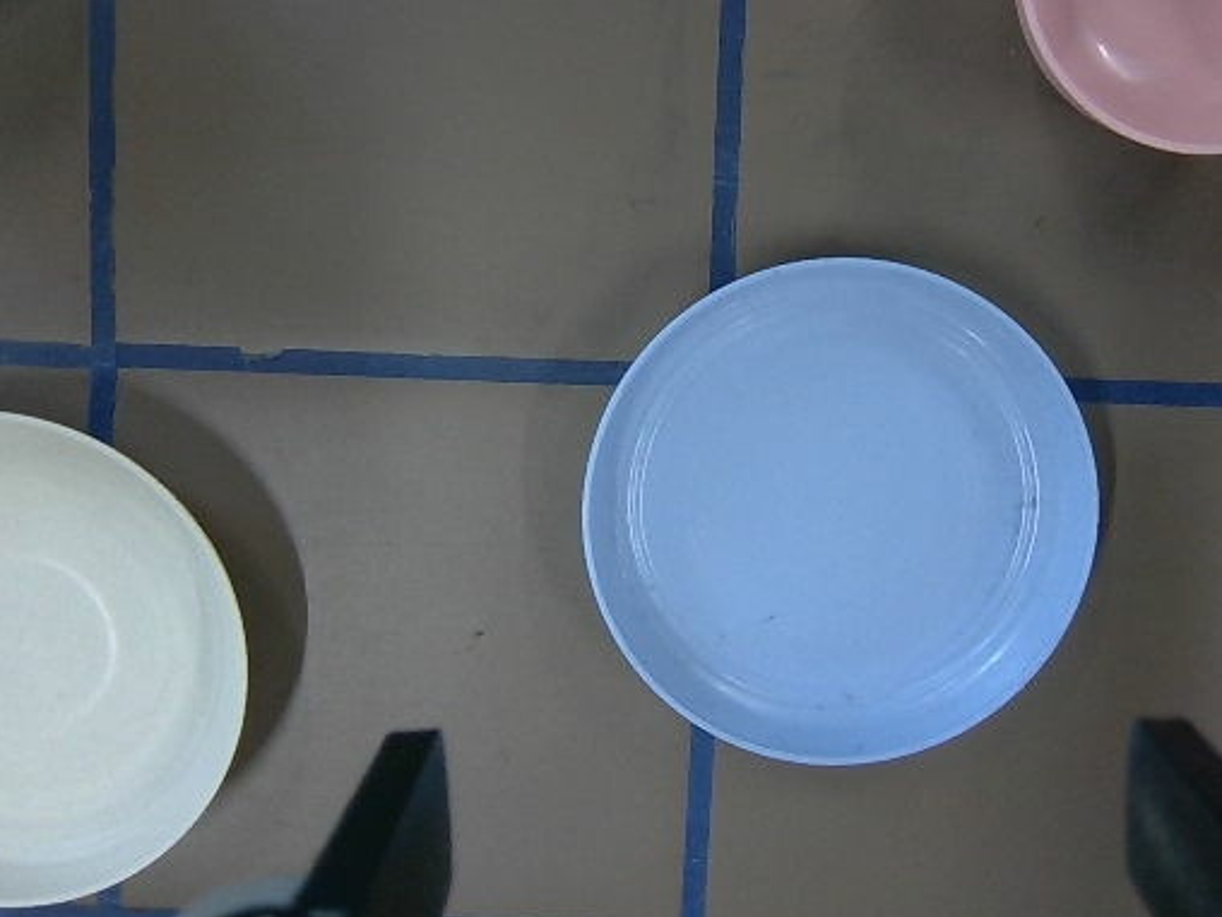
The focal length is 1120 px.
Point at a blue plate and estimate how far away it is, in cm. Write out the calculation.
Pixel: (840, 506)
Endpoints: (657, 694), (1021, 330)
Apparent span = √((1021 - 657)² + (694 - 330)²) = 515 px
True span ≈ 20.3 cm
Distance = focal length × true span / apparent span = 1120 × 20.3 / 515 = 44.1 cm
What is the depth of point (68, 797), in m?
0.459
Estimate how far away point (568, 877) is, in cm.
47.4
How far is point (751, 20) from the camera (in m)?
0.439
